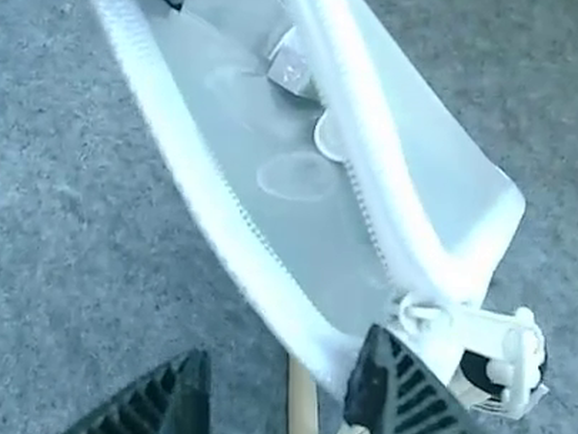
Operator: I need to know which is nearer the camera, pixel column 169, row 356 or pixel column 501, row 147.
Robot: Pixel column 169, row 356
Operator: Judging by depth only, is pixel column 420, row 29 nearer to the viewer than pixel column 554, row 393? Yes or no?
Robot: No
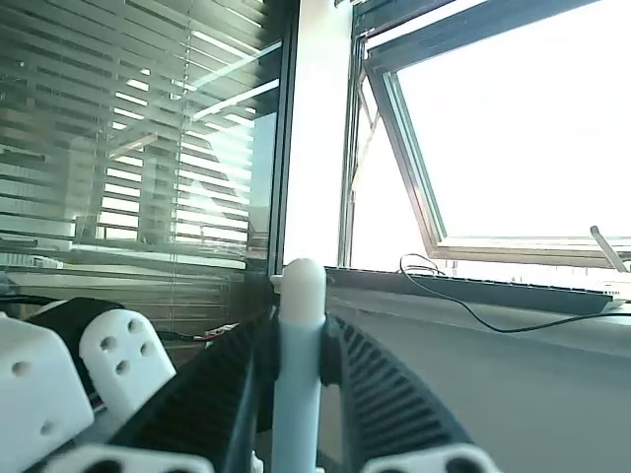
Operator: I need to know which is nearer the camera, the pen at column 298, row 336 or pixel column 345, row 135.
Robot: The pen at column 298, row 336
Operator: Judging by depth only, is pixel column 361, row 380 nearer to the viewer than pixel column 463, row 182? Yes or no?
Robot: Yes
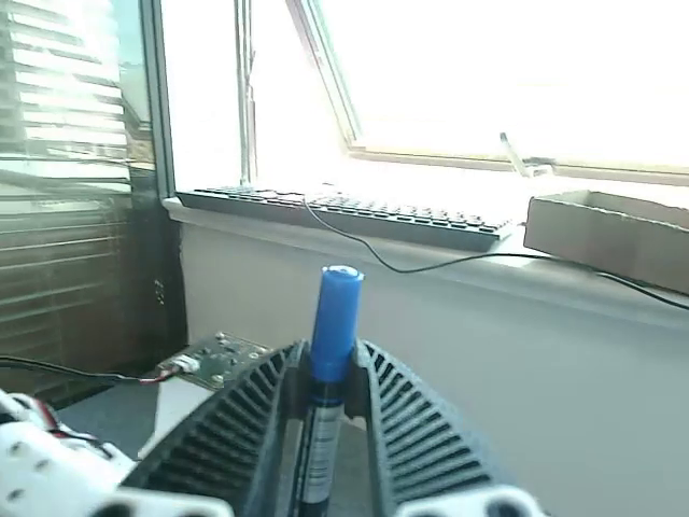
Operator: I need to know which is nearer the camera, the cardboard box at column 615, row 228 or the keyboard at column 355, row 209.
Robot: The cardboard box
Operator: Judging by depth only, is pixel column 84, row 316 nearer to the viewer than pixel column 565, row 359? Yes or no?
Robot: No
